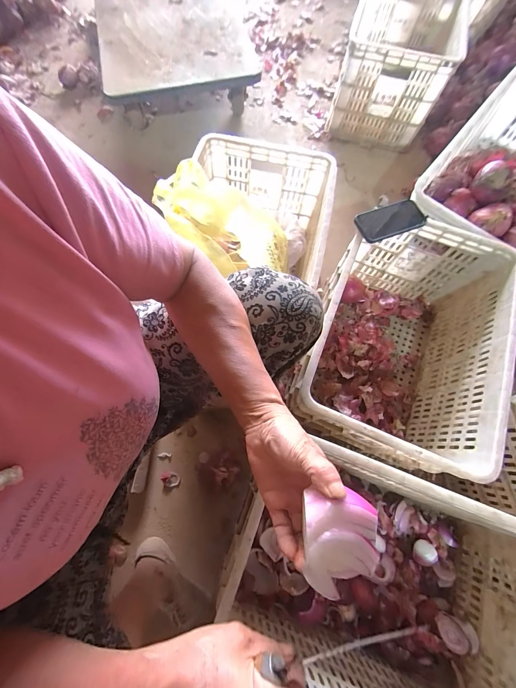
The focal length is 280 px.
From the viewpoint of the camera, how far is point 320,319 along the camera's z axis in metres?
0.392

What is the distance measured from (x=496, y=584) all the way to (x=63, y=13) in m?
2.577

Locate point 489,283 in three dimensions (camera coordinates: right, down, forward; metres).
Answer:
(0.550, -0.145, 0.731)

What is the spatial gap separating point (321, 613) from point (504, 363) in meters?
0.653

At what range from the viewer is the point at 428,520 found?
715 millimetres

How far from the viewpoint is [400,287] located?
35.11 inches

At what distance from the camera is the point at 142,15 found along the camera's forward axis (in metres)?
1.081

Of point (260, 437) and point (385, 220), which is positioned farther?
point (385, 220)

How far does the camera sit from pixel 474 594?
61.7 centimetres

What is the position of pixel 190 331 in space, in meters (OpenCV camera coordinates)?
(-0.090, -0.016, 0.359)

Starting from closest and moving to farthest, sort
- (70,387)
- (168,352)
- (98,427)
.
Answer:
(70,387)
(98,427)
(168,352)

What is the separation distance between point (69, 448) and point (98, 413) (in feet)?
0.108

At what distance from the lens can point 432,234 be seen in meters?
0.701

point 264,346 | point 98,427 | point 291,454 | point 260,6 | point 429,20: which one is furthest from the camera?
point 260,6

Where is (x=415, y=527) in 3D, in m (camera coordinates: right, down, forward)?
(0.369, 0.439, 0.702)

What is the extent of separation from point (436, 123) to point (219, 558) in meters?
1.666

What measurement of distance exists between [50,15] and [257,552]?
2.322 m

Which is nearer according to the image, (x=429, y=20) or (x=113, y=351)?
(x=113, y=351)

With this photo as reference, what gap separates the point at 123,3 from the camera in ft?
3.560

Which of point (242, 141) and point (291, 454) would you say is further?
point (242, 141)

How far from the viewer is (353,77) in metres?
0.985

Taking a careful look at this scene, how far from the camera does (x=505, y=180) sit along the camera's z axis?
0.692 meters

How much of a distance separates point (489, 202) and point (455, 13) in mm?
952
